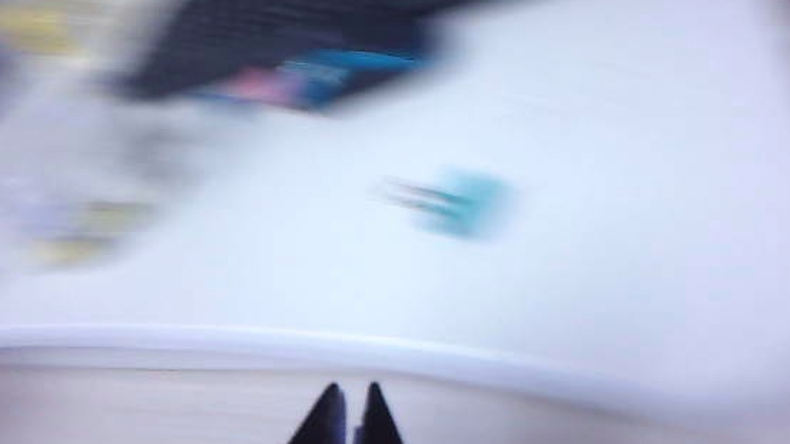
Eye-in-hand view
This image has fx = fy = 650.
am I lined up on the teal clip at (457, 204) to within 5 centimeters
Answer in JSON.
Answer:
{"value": false}
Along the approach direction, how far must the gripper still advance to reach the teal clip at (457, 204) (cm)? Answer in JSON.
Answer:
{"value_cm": 14.9}
